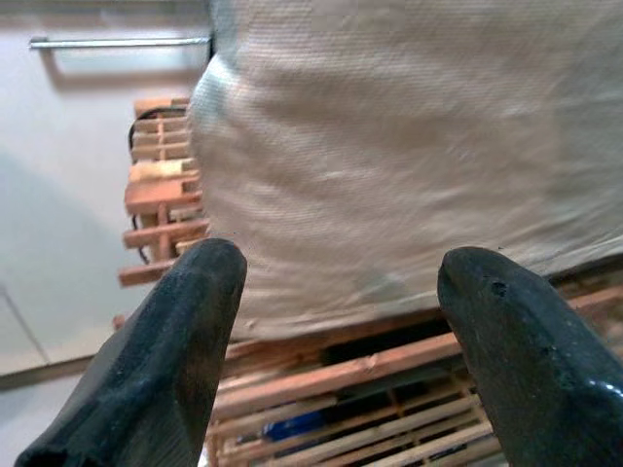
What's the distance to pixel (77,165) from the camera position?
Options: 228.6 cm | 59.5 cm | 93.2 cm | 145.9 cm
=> 59.5 cm
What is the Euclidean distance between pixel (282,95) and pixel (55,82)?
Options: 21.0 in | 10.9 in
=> 21.0 in
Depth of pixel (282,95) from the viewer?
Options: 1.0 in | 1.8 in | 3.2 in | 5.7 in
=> 5.7 in
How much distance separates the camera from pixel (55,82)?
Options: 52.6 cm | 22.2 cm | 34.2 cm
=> 52.6 cm
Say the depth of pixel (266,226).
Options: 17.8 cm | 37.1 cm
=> 17.8 cm
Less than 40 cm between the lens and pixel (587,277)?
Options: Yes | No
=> Yes
